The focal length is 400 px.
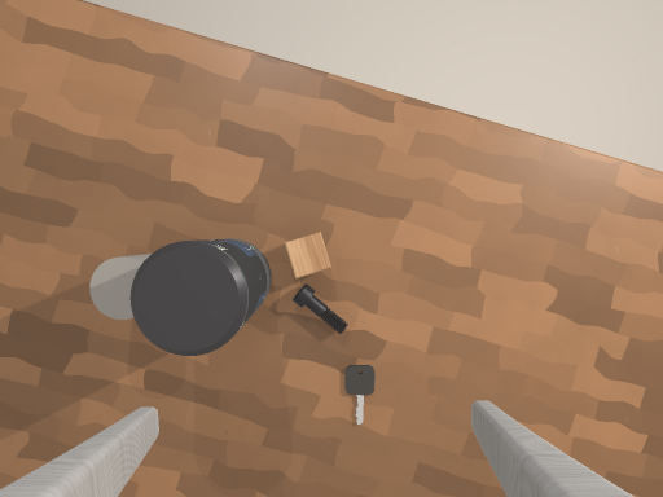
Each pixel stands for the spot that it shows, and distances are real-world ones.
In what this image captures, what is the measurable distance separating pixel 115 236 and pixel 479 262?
314 millimetres

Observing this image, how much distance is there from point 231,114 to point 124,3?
3.720ft

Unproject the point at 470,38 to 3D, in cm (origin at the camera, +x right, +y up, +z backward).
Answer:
(41.3, 62.4, -119.4)

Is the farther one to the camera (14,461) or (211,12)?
(211,12)

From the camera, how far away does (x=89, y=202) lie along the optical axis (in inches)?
13.44

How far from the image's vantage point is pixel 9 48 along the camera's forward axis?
1.101 feet

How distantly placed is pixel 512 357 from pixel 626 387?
10.7 centimetres

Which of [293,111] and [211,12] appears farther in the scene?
[211,12]

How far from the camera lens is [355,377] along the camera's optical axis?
349 mm

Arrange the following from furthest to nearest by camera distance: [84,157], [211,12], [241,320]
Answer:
[211,12] → [84,157] → [241,320]

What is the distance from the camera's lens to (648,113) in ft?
3.993

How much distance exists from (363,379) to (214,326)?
17.0 centimetres

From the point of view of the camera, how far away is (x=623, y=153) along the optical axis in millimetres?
1219

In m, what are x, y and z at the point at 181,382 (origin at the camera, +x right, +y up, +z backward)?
(-0.129, -0.116, -0.349)

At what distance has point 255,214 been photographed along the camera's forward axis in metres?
0.346

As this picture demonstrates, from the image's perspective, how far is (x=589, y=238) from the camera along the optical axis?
1.165 ft

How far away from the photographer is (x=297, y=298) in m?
0.331
